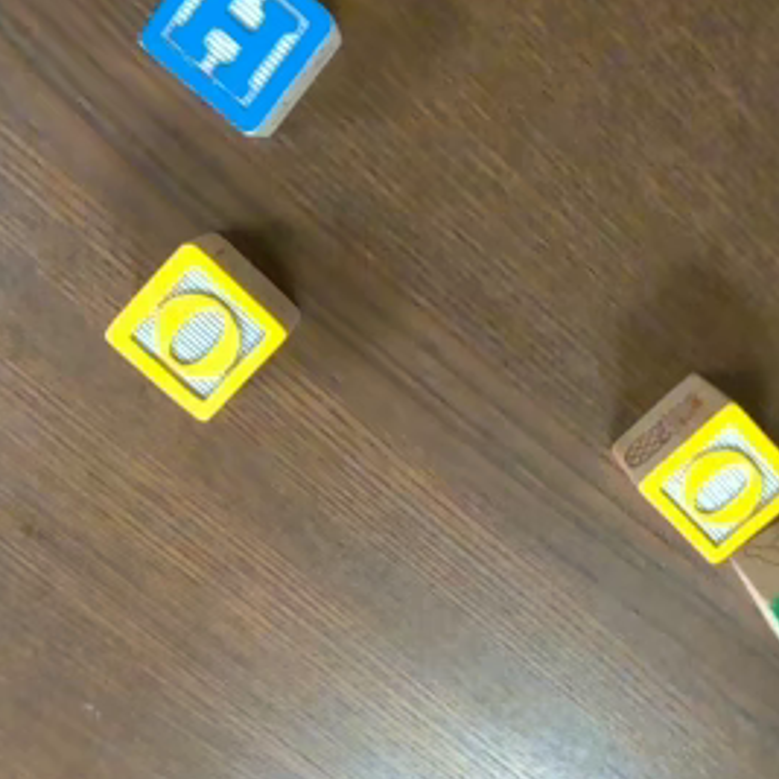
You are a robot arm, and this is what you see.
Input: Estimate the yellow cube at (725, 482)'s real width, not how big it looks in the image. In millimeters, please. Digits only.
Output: 40
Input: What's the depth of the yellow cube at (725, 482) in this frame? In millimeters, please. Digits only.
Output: 225
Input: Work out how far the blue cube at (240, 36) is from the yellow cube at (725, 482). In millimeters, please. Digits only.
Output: 147
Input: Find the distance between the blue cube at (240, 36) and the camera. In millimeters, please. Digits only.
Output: 194
